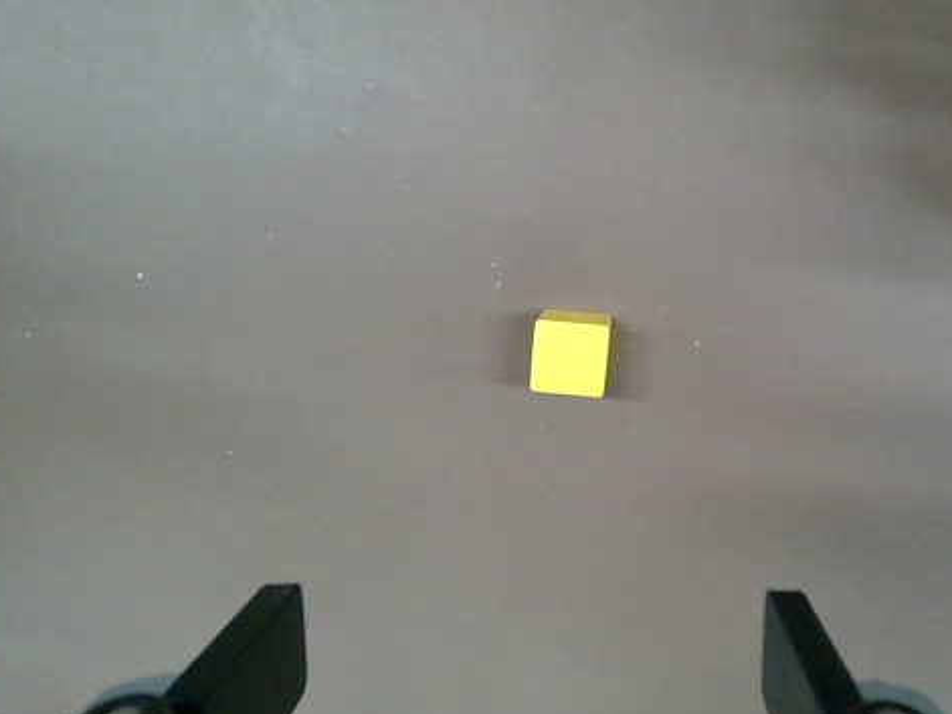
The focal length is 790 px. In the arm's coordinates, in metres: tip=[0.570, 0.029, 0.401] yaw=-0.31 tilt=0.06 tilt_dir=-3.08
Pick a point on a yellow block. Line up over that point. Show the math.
Yellow block: at (573, 340)
Where the gripper would land: (603, 339)
Gap right in the image ≈ -0.021 m
Gap up in the image ≈ -0.001 m
Image right, in the arm's axes = (cos(yaw), sin(yaw)) = (cos(-0.31), sin(-0.31)) = (0.952, -0.305)
Image up, in the arm's axes = (-sin(yaw), cos(yaw)) = (0.305, 0.952)
Move = gap right × image right + gap up × image up = -0.021 × (0.952, -0.305) + (-0.001) × (0.305, 0.952) = (-0.020, 0.005) m
Target = tip + move = (0.570, 0.029) + (-0.020, 0.005) = (0.550, 0.034) m
Length of the move = √((-0.020)² + 0.005²) = 0.021 m
Already lined up (within 0.02 m)? 0.021 ≥ 0.02, so no
